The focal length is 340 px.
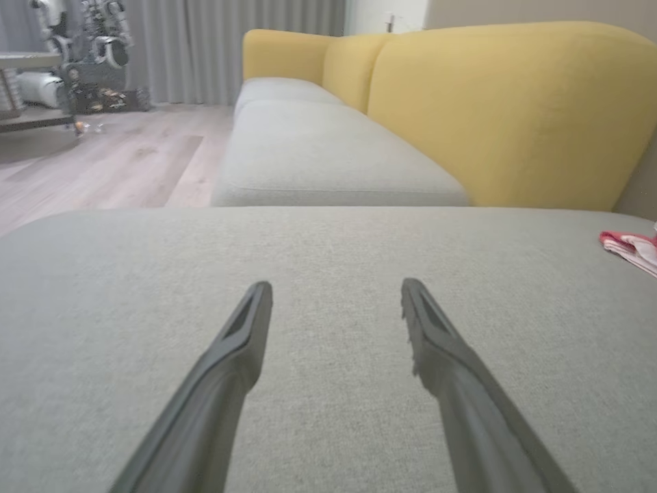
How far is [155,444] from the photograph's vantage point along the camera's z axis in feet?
0.181

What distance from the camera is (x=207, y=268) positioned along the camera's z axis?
0.325 m

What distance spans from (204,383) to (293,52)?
295.3 centimetres

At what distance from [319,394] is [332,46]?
265.9 centimetres

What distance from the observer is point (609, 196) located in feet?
2.399

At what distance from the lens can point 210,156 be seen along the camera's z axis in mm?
1945

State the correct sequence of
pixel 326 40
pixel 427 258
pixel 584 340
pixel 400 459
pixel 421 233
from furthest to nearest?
pixel 326 40, pixel 421 233, pixel 427 258, pixel 584 340, pixel 400 459

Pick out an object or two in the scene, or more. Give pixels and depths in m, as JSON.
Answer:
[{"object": "yellow backrest", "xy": [512, 103], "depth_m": 0.686}]

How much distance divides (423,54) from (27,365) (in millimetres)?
1241

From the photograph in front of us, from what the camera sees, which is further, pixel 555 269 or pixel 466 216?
pixel 466 216

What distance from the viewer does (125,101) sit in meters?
2.828

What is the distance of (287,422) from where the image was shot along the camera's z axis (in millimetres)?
201

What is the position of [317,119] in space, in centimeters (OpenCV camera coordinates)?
(-3.6, -41.2, 110.7)

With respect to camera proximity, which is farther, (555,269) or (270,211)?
(270,211)

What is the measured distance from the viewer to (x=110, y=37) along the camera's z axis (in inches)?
107.55

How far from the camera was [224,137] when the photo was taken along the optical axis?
2351mm

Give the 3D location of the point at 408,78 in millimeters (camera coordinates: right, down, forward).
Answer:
(281, -592, 1192)

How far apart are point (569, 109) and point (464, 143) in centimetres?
25.3
